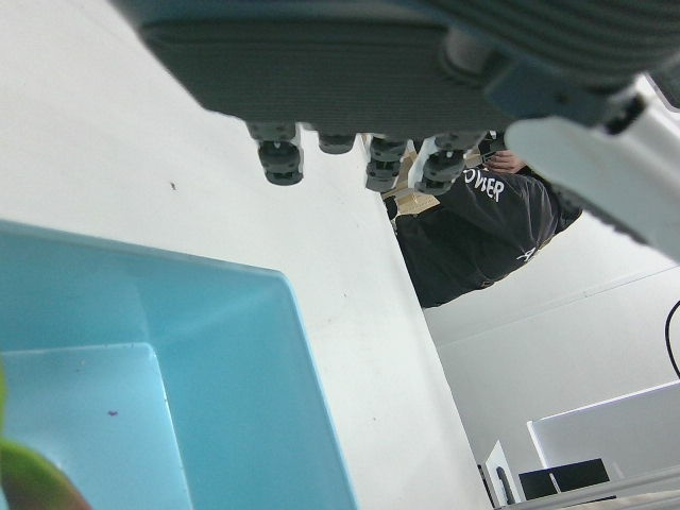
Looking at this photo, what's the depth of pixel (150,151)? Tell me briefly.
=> From where the picture was taken, pixel (150,151) is about 39.7 centimetres away.
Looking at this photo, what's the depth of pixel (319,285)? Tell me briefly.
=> From where the picture was taken, pixel (319,285) is about 60.7 centimetres away.
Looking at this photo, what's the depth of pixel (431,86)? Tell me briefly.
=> From where the picture was taken, pixel (431,86) is about 8.2 centimetres away.
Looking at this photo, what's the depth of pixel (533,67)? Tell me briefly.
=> From where the picture was taken, pixel (533,67) is about 6.9 centimetres away.
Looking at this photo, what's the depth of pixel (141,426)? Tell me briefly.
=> From where the picture was taken, pixel (141,426) is about 28.1 centimetres away.
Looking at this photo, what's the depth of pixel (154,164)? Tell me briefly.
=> From where the picture was taken, pixel (154,164) is about 39.5 centimetres away.
